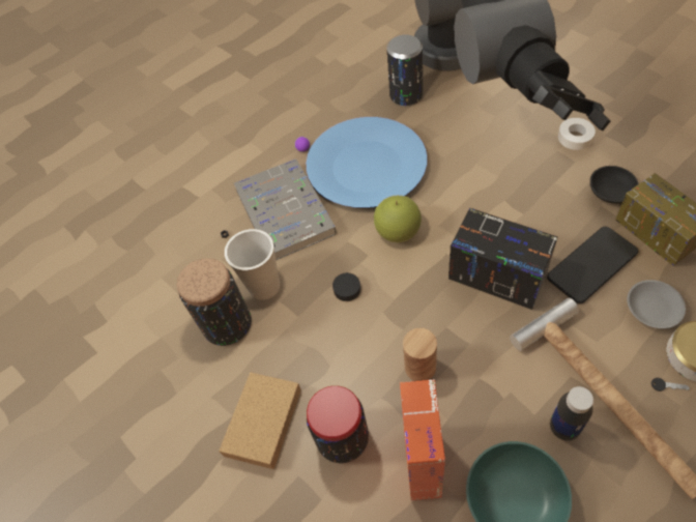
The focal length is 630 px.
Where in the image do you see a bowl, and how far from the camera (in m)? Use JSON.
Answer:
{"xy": [518, 486], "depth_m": 0.813}

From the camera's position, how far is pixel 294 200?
43.14 inches

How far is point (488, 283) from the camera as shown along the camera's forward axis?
955 millimetres

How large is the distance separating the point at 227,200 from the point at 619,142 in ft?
2.363

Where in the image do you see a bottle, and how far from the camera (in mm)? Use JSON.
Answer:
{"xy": [572, 413], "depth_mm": 778}

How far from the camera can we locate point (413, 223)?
3.294 ft

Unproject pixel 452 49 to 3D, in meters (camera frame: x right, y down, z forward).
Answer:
(0.210, -0.427, 1.258)

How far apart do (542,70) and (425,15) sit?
44.9 centimetres

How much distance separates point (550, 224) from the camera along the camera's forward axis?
1040 millimetres

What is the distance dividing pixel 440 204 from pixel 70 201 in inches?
26.56

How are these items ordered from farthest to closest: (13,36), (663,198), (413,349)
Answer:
(13,36)
(663,198)
(413,349)

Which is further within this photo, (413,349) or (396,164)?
(396,164)

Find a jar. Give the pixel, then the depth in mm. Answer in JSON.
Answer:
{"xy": [338, 424], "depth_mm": 781}

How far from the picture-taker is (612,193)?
1.058m

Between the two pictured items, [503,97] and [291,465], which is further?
[503,97]

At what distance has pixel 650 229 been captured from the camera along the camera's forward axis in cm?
97.0

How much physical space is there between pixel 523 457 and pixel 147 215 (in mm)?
751

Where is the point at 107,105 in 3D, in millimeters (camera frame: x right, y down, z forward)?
(-494, -320, 1316)

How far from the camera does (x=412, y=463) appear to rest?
681 millimetres

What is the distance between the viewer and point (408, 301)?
987 millimetres

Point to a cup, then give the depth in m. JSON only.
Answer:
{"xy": [252, 255], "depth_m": 1.002}
